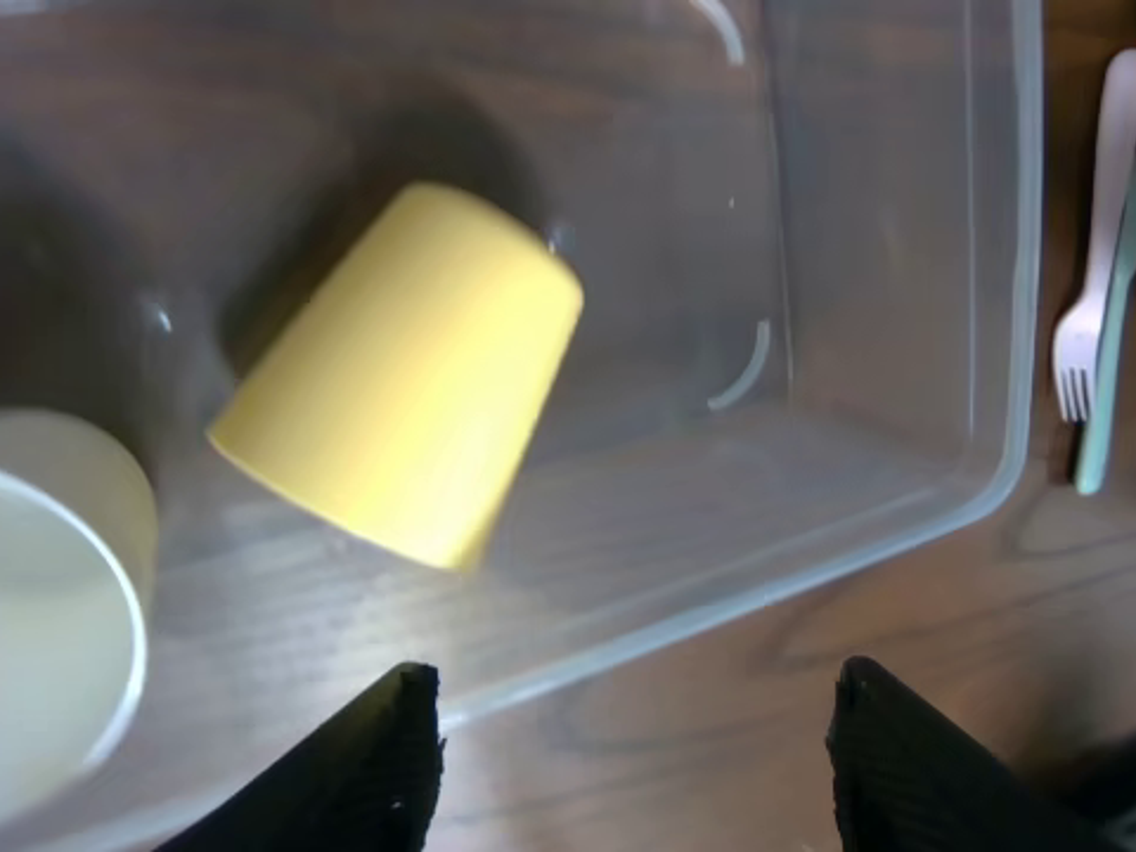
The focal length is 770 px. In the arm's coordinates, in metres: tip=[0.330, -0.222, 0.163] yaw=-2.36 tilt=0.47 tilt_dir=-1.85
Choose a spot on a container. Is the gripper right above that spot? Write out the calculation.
Container: at (131, 157)
Where the gripper would land: (450, 479)
Offset right in the image ≈ -0.068 m
Offset up in the image ≈ 0.076 m
Image right, in the arm's axes = (cos(yaw), sin(yaw)) = (cos(-2.36), sin(-2.36)) = (-0.710, -0.704)
Image up, in the arm's axes = (-sin(yaw), cos(yaw)) = (0.704, -0.710)
Move = offset right · image right + offset up · image up = -0.068 · (-0.710, -0.704) + 0.076 · (0.704, -0.710) = (0.102, -0.006) m
Target = tip + move = (0.330, -0.222) + (0.102, -0.006) = (0.432, -0.228) m
Distance to move = √(0.102² + (-0.006)²) = 0.102 m
Lined up (within 0.02 m)? 0.102 ≥ 0.02, so no
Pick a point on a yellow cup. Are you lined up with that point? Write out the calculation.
Yellow cup: at (379, 417)
Where the gripper would land: (450, 479)
Offset right in the image ≈ -0.015 m
Offset up in the image ≈ 0.016 m
Image right, in the arm's axes = (cos(yaw), sin(yaw)) = (cos(-2.36), sin(-2.36)) = (-0.710, -0.704)
Image up, in the arm's axes = (-sin(yaw), cos(yaw)) = (0.704, -0.710)
Move = offset right · image right + offset up · image up = -0.015 · (-0.710, -0.704) + 0.016 · (0.704, -0.710) = (0.022, -0.001) m
Target = tip + move = (0.330, -0.222) + (0.022, -0.001) = (0.352, -0.223) m
Distance to move = √(0.022² + (-0.001)²) = 0.022 m
Lined up (within 0.02 m)? 0.022 ≥ 0.02, so no
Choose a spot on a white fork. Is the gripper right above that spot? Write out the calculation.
White fork: at (1125, 86)
Where the gripper would land: (450, 479)
Offset right in the image ≈ 0.308 m
Offset up in the image ≈ 0.126 m
Image right, in the arm's axes = (cos(yaw), sin(yaw)) = (cos(-2.36), sin(-2.36)) = (-0.710, -0.704)
Image up, in the arm's axes = (-sin(yaw), cos(yaw)) = (0.704, -0.710)
Move = offset right · image right + offset up · image up = 0.308 · (-0.710, -0.704) + 0.126 · (0.704, -0.710) = (-0.130, -0.306) m
Target = tip + move = (0.330, -0.222) + (-0.130, -0.306) = (0.200, -0.528) m
Distance to move = √((-0.130)² + (-0.306)²) = 0.332 m
Lined up (within 0.02 m)? 0.332 ≥ 0.02, so no
